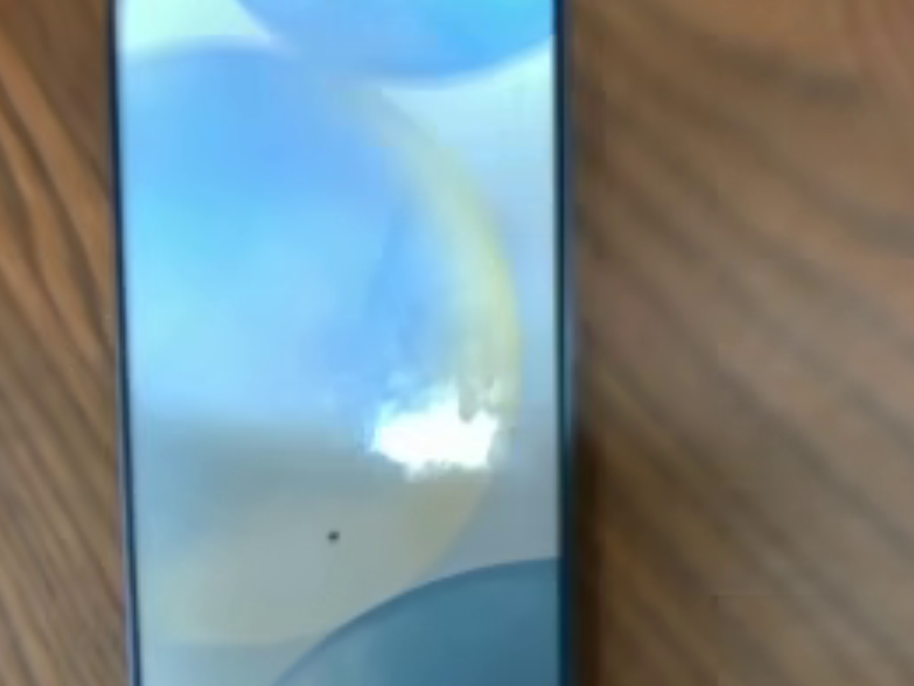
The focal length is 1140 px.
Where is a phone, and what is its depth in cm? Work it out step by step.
Location: (334, 71)
Edge pixels: (124, 419), (569, 410)
Span in pixels = √((569 − 124)² + (419 − 410)²) = 445 px
True span ≈ 7.4 cm
Distance = focal length × true span ÷ span in pixels = 1140 × 7.4 ÷ 445 = 19.0 cm
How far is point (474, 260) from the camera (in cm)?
18.6
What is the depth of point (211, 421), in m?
0.19
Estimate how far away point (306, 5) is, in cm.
18.4
